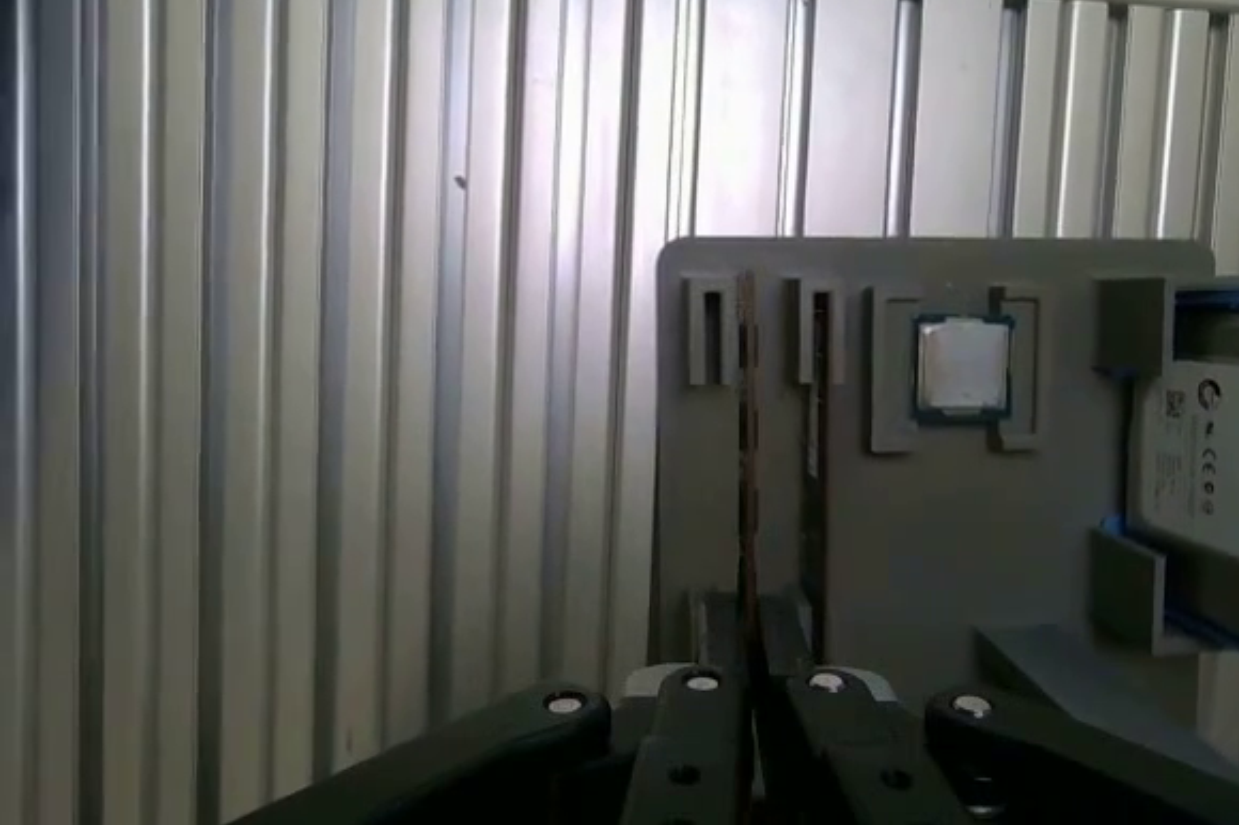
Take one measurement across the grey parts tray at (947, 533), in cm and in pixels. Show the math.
Physical size ≈ 17.0 cm
Edge pixels: (661, 464), (1123, 472)
Apparent size = √((1123 − 661)² + (472 − 464)²) = 462 px
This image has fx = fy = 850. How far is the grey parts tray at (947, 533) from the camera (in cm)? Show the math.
Distance = focal length × physical size ÷ apparent size = 850 × 17.0 ÷ 462 = 31.3 cm
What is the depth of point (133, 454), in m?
0.289
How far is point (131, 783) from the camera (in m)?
0.296
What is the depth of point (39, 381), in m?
0.285
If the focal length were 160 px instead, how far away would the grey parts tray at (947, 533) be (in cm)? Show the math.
Distance = focal length × physical size ÷ apparent size = 160 × 17.0 ÷ 462 = 5.9 cm
